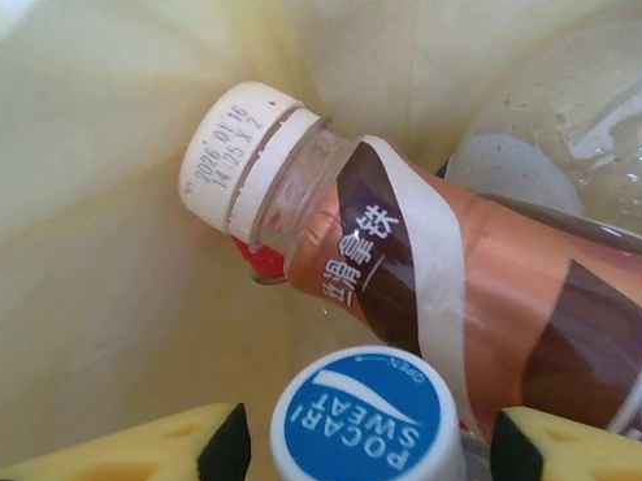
- distance from fingertips to the blue-capped bottle located at (364, 428) (centimetres): 1.8
